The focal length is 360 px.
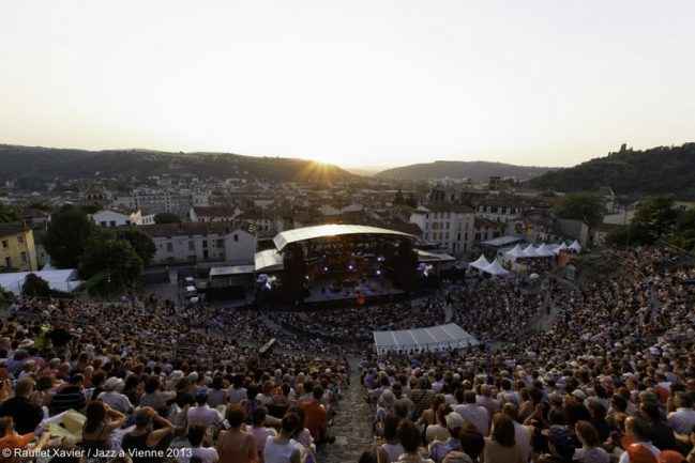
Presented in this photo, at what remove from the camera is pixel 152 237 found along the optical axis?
40906 mm

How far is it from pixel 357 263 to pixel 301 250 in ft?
20.2

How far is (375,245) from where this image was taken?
106ft

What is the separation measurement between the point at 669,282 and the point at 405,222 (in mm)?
34338

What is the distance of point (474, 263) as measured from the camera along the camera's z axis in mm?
34094

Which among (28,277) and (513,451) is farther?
(28,277)

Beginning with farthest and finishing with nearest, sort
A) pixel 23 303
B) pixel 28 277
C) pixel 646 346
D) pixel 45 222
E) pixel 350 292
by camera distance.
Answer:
pixel 45 222 > pixel 350 292 > pixel 28 277 > pixel 23 303 > pixel 646 346

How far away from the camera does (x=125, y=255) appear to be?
29.8m

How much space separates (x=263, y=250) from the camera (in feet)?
124

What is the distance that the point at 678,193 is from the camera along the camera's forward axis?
6875 centimetres

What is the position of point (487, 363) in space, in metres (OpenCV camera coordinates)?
(5.10, 4.79, 12.99)

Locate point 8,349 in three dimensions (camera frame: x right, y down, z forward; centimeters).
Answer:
(-722, 250, 760)

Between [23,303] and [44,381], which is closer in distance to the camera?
[44,381]

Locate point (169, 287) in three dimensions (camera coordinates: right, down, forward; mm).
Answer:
(-16625, 5208, 33438)

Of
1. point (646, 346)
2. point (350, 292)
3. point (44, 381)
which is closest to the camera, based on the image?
point (44, 381)

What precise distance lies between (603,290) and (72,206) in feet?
152

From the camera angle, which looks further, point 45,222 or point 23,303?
point 45,222

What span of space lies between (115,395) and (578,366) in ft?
33.2

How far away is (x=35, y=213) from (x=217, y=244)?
27399 mm

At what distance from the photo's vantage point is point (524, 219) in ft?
162

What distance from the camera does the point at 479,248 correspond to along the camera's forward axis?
162 ft

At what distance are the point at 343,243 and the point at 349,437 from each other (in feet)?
78.5

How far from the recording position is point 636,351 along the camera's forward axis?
37.6 feet
